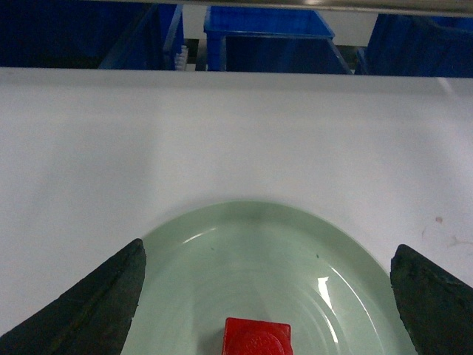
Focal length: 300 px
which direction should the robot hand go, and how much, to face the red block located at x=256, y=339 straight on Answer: 0.3cm left, then 4.1cm down.
